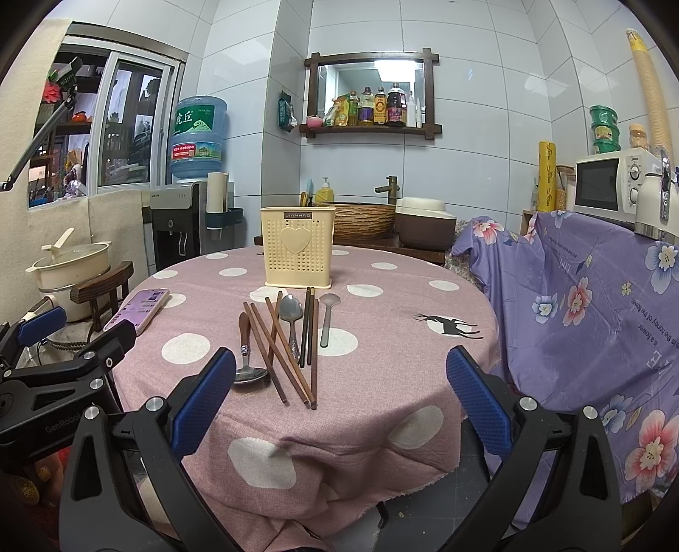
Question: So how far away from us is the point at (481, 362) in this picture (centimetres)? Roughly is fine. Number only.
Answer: 29

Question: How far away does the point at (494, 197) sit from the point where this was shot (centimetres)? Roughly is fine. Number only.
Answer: 118

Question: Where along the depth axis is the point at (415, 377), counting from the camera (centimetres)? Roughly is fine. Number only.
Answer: 26

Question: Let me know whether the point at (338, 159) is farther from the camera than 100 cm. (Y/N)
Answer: Y

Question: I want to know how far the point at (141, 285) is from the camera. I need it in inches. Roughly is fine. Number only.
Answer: 19

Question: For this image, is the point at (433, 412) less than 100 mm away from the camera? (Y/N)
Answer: N

